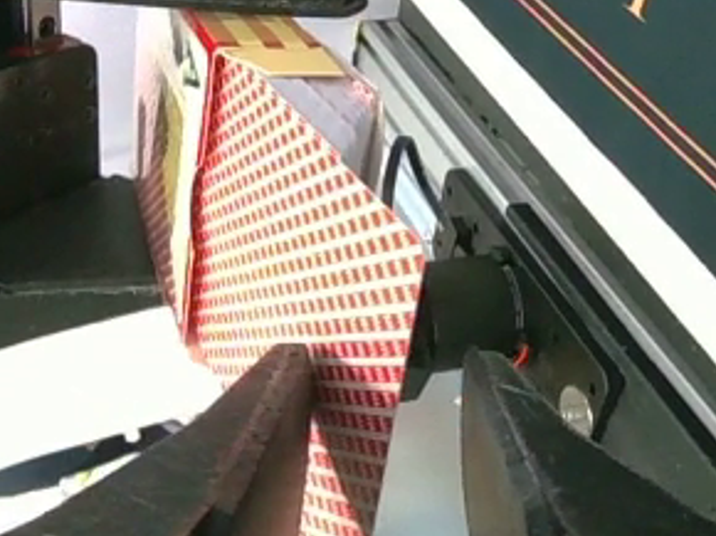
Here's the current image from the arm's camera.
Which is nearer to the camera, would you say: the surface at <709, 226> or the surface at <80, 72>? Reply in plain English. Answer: Between the surface at <709, 226> and the surface at <80, 72>, the lens is nearest to the surface at <80, 72>.
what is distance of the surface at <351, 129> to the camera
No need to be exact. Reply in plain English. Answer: The camera depth at the surface at <351, 129> is 158 millimeters.
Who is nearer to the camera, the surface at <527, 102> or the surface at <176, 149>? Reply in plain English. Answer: When the surface at <527, 102> and the surface at <176, 149> are compared by distance to the camera, the closer is the surface at <176, 149>.
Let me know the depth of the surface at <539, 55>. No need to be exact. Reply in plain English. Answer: From the look of it, the surface at <539, 55> is 508 millimeters from the camera.
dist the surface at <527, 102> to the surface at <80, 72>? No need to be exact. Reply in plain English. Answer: The segment joining the surface at <527, 102> and the surface at <80, 72> has a length of 332 millimeters.
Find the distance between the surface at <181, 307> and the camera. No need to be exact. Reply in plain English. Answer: From the lens, the surface at <181, 307> is about 207 millimeters away.
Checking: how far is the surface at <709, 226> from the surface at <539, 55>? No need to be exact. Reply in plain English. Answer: The direct distance between the surface at <709, 226> and the surface at <539, 55> works out to 157 millimeters.
